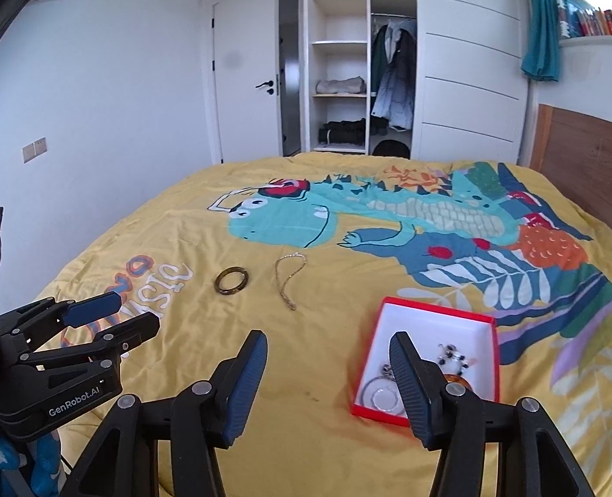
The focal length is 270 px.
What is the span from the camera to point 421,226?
684mm

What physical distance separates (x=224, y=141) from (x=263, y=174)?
1.50m

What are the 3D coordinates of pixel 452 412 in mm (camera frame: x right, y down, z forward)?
(48, 54, 67)

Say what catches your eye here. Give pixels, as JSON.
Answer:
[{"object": "yellow dinosaur-print cover", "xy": [587, 421]}, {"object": "gold chain", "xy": [287, 302]}, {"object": "dark brown bangle", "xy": [232, 281]}, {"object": "silver ring", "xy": [383, 394]}]

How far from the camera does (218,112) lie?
7.231 feet

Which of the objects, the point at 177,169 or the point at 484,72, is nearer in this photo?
the point at 484,72

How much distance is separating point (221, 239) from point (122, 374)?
433 millimetres

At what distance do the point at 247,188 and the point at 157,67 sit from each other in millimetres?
1654

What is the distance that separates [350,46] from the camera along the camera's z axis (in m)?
1.39

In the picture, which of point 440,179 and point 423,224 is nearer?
point 423,224

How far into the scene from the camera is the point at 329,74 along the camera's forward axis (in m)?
1.79

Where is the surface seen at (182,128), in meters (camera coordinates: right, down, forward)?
(-1.099, -1.061, 2.017)

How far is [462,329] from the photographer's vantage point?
1.285ft

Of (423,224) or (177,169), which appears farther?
(177,169)

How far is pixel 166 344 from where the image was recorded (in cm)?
40.5

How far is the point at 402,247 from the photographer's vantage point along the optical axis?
0.61m

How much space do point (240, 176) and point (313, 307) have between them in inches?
35.25

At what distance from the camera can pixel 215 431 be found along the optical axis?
0.07 m
